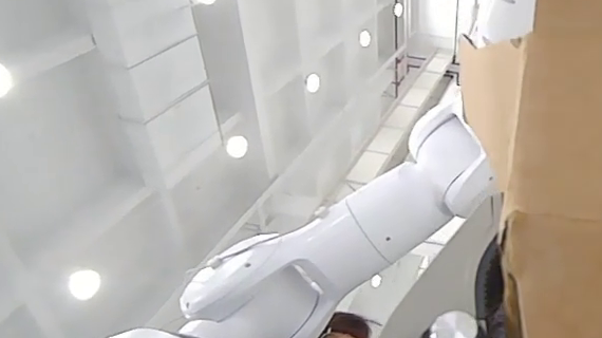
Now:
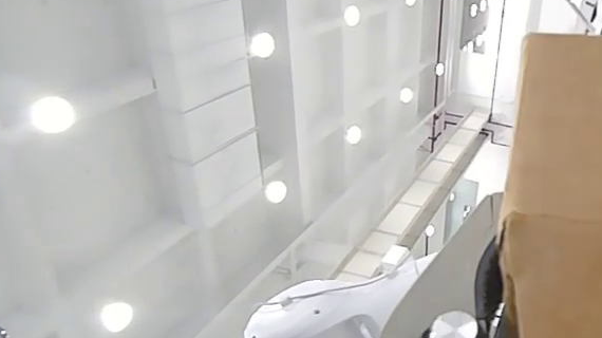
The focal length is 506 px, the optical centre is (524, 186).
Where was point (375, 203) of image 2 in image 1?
[342, 153]
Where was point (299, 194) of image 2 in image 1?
[261, 148]
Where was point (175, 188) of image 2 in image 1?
[130, 149]
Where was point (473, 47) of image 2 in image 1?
out of view
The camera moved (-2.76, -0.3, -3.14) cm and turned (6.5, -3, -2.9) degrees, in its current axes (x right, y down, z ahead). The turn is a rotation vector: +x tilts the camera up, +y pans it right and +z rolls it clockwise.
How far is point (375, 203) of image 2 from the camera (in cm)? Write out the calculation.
Same point in image 1: (342, 153)
Lens distortion: small
Without the rotation = (342, 153) rotated by (-6.5, 3, 2.9) degrees = (372, 202)
Shift in x = 372 - 375 = -3 px, too small to triangulate
Depth ≈ 669.1 cm
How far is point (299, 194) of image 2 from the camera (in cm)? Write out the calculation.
Same point in image 1: (261, 148)
Lens distortion: small
Without the rotation = (261, 148) rotated by (-6.5, 3, 2.9) degrees = (295, 193)
Shift in x = 295 - 299 = -4 px, too small to triangulate
Depth ≈ 562.8 cm
